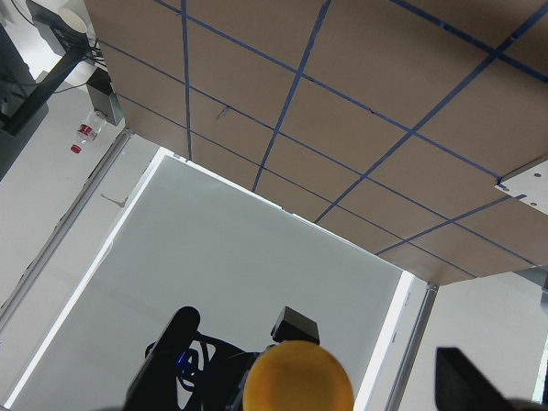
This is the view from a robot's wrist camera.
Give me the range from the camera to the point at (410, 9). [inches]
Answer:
22.5 inches
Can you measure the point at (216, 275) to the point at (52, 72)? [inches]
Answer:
58.6 inches
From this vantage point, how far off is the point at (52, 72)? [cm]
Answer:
114.8 centimetres
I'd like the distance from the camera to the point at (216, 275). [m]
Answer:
2.402 metres
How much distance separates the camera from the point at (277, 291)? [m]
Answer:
2.403 metres
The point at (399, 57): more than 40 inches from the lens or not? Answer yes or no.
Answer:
no
